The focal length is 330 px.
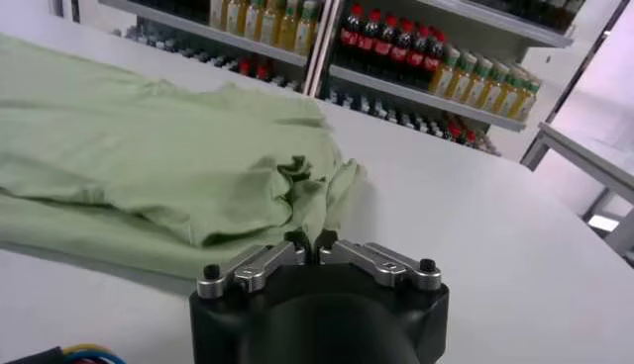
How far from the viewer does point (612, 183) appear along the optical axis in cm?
90.5

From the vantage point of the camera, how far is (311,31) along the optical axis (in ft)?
4.377

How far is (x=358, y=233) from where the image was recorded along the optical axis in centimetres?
30.5

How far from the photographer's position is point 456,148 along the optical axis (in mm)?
606

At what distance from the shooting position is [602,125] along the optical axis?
78.52 inches

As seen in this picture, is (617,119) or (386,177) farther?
(617,119)

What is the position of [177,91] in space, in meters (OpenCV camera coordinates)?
(-0.200, -0.132, 0.458)

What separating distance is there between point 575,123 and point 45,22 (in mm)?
2518

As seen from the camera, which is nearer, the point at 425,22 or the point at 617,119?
the point at 425,22

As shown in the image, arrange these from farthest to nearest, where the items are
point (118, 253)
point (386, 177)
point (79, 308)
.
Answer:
1. point (386, 177)
2. point (118, 253)
3. point (79, 308)

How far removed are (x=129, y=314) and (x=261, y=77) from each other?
4.459 feet

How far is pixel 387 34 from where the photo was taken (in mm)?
1317

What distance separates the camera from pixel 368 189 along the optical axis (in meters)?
0.386

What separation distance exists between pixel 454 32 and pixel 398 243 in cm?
157.5

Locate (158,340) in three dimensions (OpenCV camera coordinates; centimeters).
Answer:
(-9.2, 8.7, 18.3)

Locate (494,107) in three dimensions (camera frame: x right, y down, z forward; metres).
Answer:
(0.742, -0.335, 1.392)

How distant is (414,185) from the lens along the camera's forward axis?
1.405 ft

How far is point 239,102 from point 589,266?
19.61 inches

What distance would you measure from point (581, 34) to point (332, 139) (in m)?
1.337

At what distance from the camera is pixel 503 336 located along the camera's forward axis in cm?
24.5

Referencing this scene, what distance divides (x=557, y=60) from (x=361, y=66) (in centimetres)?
80.9

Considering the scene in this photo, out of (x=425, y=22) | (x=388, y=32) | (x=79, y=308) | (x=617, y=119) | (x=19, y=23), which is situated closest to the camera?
(x=79, y=308)

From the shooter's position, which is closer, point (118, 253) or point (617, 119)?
point (118, 253)
